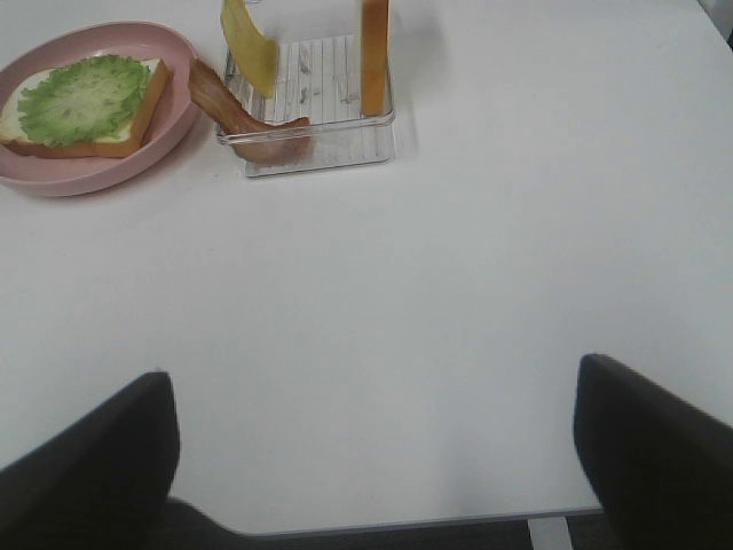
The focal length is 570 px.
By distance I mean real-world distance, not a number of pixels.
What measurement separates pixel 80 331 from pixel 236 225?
127 millimetres

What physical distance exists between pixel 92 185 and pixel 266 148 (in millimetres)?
140

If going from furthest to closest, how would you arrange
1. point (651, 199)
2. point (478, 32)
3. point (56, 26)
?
point (56, 26), point (478, 32), point (651, 199)

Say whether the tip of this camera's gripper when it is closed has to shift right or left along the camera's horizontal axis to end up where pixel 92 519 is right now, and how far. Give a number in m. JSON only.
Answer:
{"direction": "left", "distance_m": 0.040}

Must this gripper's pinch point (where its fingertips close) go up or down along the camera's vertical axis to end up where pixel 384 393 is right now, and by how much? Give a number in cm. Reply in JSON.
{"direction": "down", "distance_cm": 5.1}

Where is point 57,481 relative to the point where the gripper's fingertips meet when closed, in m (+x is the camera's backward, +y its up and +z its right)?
(0.043, 0.001, -0.042)

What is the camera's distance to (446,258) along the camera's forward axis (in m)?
0.389

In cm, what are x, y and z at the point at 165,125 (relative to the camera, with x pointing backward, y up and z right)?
(-49.2, 11.1, -17.2)

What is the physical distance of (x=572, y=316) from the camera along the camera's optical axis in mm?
354

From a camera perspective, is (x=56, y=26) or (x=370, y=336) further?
(x=56, y=26)

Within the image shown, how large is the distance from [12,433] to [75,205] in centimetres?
18.3

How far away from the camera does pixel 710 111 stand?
434 mm

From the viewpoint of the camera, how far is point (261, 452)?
33.0cm

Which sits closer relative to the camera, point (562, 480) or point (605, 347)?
point (562, 480)

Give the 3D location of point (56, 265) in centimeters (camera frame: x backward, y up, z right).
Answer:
(-42.8, -0.8, -22.9)

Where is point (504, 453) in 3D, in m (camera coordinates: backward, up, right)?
(-0.313, -0.108, 0.075)

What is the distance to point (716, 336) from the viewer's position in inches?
13.22

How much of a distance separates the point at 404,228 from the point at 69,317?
0.241m

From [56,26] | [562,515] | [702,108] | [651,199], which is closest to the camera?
[562,515]

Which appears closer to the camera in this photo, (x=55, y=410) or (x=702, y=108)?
(x=55, y=410)

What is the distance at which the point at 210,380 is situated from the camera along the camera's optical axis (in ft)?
1.177

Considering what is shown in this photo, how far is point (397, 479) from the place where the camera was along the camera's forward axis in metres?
0.312

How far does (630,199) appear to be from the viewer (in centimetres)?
39.8

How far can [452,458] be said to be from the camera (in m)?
0.315

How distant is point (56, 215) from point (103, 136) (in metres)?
0.072

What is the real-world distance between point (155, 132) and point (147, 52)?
0.358ft

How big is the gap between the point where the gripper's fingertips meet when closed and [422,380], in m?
0.228
